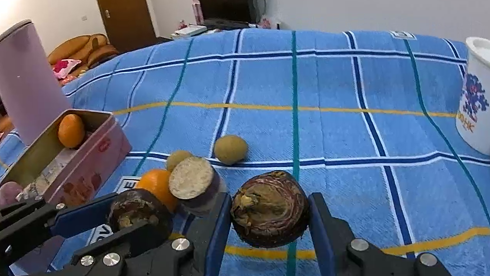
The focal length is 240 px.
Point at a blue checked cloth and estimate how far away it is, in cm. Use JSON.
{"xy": [384, 168], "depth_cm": 17.4}
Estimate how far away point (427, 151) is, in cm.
17.8
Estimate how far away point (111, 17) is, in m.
3.04
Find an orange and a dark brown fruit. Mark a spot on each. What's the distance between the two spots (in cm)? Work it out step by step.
Orange: at (70, 127), depth ≈ 24.0 cm
Dark brown fruit: at (270, 209), depth ≈ 10.6 cm
Offset across the image ≈ 27.3 cm
Depth offset = 24.0 − 10.6 = 13.4 cm
Straight-line distance = √(offset across the image² + depth offset²) = √(27.3² + 13.4²) = 30.4 cm
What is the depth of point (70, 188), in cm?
16.3
